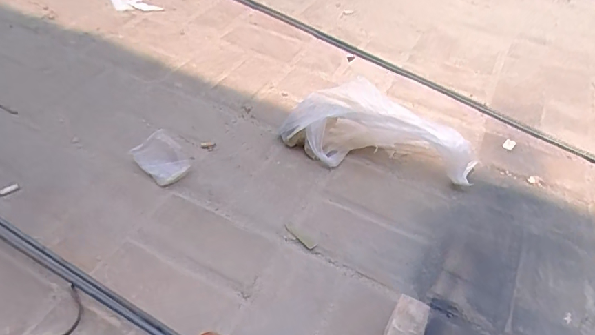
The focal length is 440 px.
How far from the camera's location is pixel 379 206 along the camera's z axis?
28.37 inches

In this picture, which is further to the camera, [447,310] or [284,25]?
[284,25]

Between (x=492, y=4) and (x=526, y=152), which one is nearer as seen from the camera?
(x=526, y=152)

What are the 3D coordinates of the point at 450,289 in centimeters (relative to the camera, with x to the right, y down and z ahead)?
(21.8, 17.4, 62.3)

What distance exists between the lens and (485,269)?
0.647m

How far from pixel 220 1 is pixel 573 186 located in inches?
35.94

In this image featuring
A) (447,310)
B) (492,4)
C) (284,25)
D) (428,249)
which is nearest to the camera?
(447,310)

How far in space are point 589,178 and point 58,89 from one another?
3.510 feet

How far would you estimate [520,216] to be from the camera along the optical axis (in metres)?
0.729

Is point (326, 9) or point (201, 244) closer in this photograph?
point (201, 244)

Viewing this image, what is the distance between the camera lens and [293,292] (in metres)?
0.616

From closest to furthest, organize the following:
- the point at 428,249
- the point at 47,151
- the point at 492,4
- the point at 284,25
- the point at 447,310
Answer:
the point at 447,310 → the point at 428,249 → the point at 47,151 → the point at 284,25 → the point at 492,4

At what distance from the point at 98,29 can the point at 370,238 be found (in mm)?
909

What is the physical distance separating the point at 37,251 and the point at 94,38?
681mm

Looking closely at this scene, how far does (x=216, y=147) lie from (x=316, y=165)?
18.8cm

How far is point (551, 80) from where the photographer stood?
101.1cm

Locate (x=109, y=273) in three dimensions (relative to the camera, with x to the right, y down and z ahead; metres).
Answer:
(-0.268, 0.151, 0.623)

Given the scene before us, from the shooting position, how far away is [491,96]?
3.109 feet

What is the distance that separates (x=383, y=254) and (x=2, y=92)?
0.857 m

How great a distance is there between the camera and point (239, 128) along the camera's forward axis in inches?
33.27

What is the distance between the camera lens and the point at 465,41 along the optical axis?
1.070m

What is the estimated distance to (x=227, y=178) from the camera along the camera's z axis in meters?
0.752

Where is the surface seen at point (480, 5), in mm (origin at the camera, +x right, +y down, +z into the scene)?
(522, -461, 1245)
